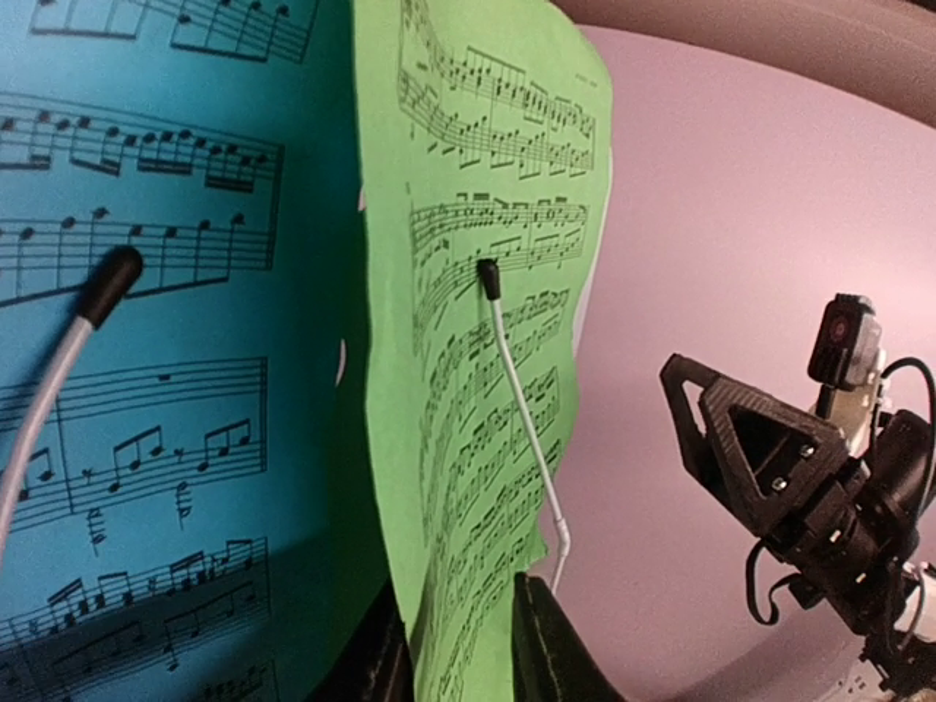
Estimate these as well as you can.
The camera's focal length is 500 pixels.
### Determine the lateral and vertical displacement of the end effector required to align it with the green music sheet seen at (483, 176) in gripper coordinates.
0.2 in to the right / 2.8 in up

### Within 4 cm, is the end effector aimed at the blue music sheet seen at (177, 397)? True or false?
false

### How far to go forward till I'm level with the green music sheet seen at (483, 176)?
~3.3 in

